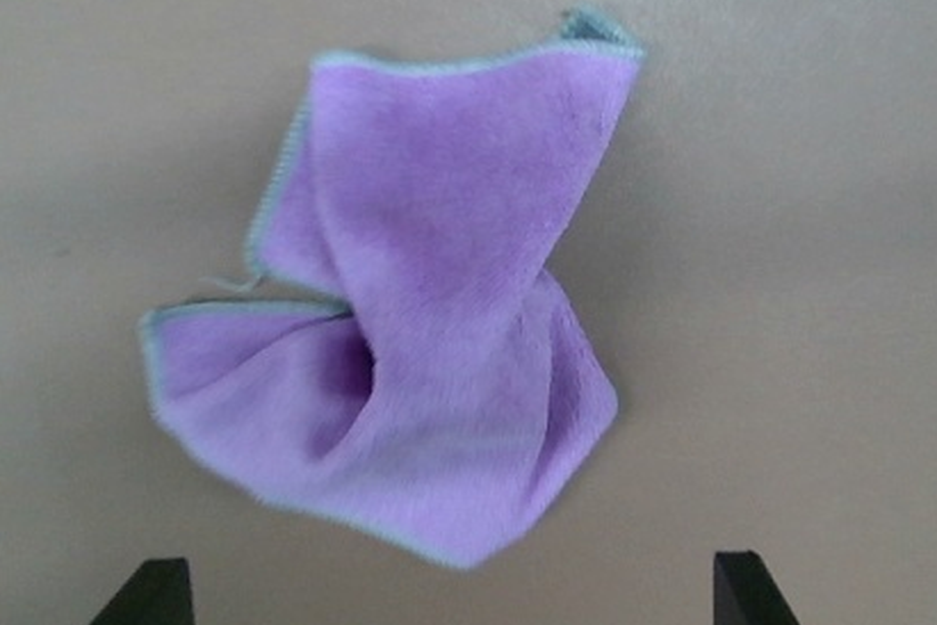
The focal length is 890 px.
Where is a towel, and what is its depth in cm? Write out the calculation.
Position in the image: (420, 404)
Opposite edges: (287, 507), (607, 21)
Apparent size = sqrt((607 - 287)^2 + (507 - 21)^2) = 582 px
Physical size: about 21.6 cm
Depth = focal length * physical size / apparent size = 890 * 21.6 / 582 = 33.0 cm
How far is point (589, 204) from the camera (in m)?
0.328
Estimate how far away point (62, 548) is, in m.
0.351
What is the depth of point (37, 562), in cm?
35.2
